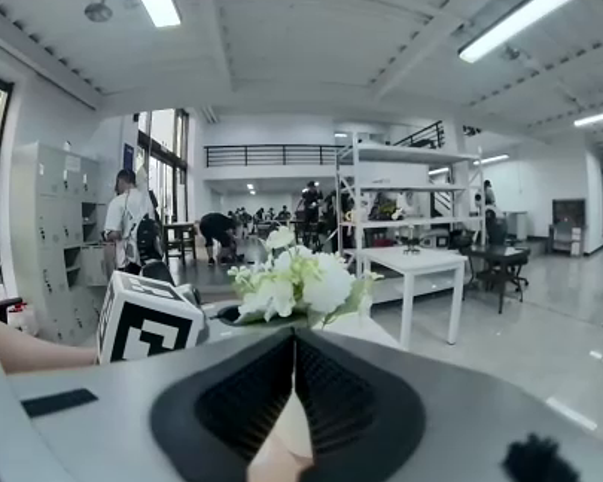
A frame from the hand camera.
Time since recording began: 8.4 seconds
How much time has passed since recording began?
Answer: 8.4 seconds
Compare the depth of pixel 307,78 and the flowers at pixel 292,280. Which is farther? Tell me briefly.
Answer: Pixel 307,78, it's more distant.
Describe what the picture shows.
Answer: A wide-angle view over a dark gripper shows white flowers and a cube with a black-and-white marker, with shelves, tables, lockers and people in a large room behind them.
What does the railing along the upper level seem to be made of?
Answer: It seems to be made of dark metal.
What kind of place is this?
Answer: It is a large indoor workspace with white walls, a shiny floor and an upper balcony with railings.
